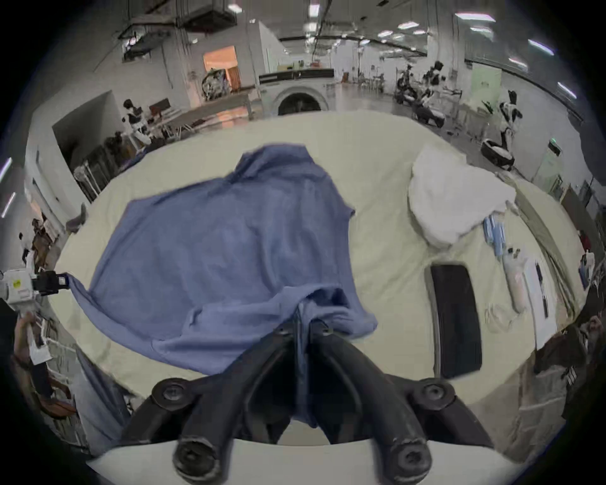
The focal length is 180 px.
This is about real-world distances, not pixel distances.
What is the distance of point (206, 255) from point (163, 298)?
0.107 metres

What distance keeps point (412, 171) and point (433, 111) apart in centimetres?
408.7

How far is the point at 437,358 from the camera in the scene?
145 millimetres

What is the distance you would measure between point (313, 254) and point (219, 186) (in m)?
0.293

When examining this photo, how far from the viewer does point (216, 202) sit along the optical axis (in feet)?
1.184

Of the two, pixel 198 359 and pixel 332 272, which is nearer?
pixel 198 359

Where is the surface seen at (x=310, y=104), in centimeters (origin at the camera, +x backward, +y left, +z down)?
(-116.5, -6.0, -110.4)

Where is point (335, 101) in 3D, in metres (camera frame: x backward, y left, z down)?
(-1.120, -0.261, -1.114)

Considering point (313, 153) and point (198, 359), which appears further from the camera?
point (313, 153)

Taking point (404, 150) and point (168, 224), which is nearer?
point (168, 224)

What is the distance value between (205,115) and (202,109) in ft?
0.396

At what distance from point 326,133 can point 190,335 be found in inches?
25.44

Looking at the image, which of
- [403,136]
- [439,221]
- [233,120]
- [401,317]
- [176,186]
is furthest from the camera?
[233,120]

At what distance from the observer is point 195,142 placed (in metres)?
0.719

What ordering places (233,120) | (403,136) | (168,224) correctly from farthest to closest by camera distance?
(233,120) → (403,136) → (168,224)

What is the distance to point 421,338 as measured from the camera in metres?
0.168

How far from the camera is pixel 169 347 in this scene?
0.142 metres

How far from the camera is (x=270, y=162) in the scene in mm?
378

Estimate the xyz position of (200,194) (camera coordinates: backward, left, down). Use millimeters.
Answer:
(-383, 251, -117)

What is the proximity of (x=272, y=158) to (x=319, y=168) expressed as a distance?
0.108 m

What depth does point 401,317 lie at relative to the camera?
7.41 inches

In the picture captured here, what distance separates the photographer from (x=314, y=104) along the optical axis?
116.3 centimetres

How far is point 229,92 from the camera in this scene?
1010 millimetres
